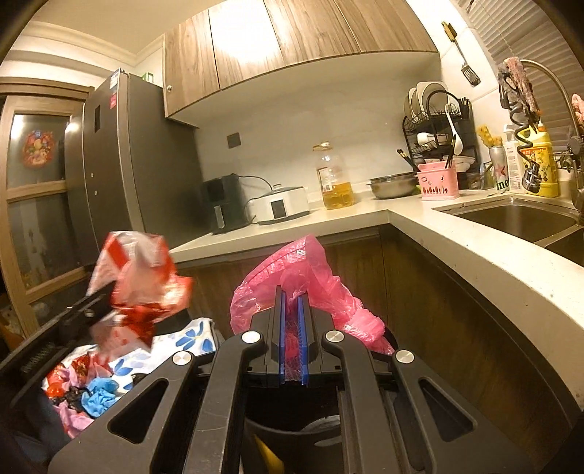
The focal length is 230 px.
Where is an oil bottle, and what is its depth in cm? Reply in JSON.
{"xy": [335, 188], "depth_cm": 105.0}
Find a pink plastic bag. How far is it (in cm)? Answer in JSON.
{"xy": [299, 267], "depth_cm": 11.5}
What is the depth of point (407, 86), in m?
1.027
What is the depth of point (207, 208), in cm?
115.9
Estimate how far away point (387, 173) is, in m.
1.202
